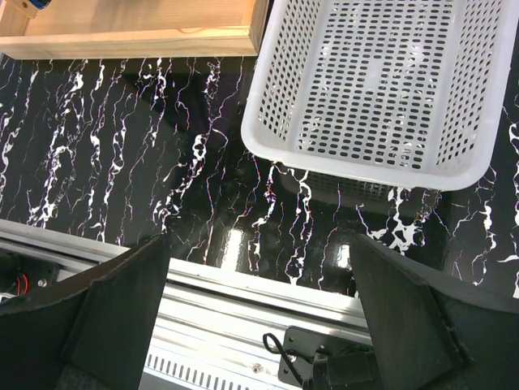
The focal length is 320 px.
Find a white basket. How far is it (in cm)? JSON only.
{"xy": [379, 91], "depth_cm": 44.6}
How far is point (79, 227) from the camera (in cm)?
55.5
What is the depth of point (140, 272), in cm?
11.3
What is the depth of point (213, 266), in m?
0.47
